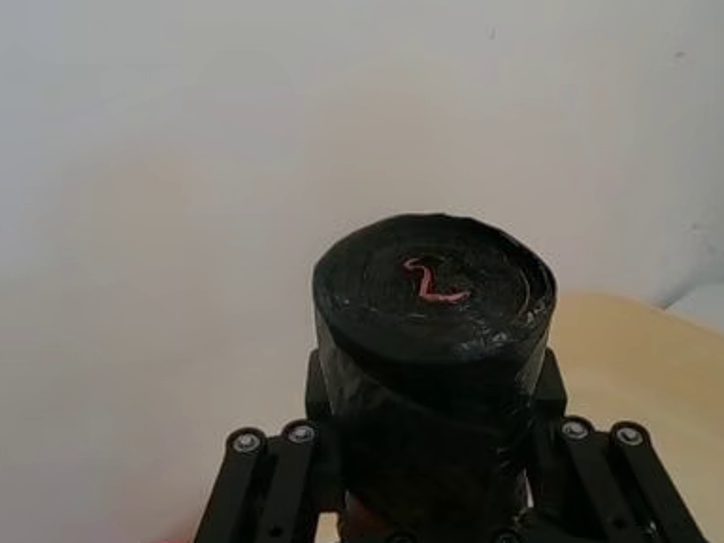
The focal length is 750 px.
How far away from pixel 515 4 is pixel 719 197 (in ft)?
1.359

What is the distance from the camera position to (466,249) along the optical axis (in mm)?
156

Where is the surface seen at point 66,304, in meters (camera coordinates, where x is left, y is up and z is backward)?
(0.133, -0.015, -0.346)

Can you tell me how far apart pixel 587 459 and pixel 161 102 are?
10.08 inches

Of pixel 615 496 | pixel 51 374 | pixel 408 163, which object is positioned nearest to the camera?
pixel 615 496

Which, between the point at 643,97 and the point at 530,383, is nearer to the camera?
the point at 530,383

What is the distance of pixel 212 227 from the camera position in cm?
38.1

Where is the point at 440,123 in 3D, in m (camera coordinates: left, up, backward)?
(-0.048, 0.089, -0.448)

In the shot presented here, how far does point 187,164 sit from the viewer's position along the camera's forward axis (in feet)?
1.178

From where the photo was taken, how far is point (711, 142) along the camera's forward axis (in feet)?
2.260

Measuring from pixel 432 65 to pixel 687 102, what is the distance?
1.041 feet

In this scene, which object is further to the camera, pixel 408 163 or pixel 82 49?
pixel 408 163

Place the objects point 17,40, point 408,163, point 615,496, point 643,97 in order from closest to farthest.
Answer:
point 615,496
point 17,40
point 408,163
point 643,97

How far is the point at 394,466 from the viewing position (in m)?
0.151

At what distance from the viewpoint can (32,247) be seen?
0.327 m

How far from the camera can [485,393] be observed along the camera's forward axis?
0.141m

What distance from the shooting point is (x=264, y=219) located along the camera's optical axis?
0.400 m

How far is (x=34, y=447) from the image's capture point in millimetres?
356

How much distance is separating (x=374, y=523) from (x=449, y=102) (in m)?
0.330

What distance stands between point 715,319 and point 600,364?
219mm

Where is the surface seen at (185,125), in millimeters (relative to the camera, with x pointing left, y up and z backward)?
(80, 67, -349)

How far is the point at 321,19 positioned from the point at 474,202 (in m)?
0.178

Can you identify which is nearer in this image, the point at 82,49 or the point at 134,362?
the point at 82,49
